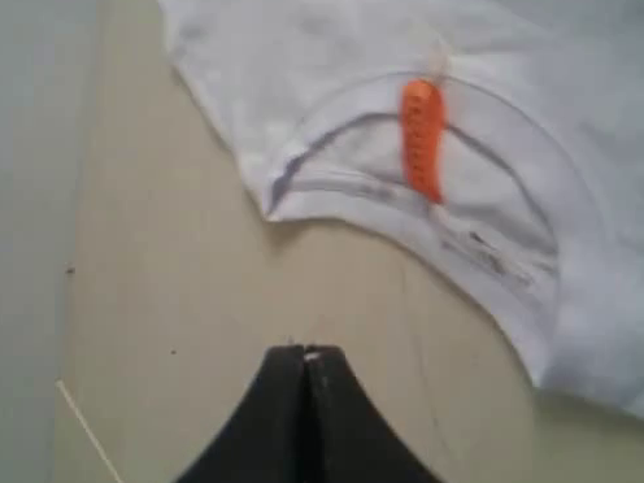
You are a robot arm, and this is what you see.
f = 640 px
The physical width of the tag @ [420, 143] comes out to 1.6 cm.
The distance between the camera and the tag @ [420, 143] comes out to 26.2 cm.
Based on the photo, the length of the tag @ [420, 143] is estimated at 4.8 cm.
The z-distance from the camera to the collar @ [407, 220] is 28.4 cm.
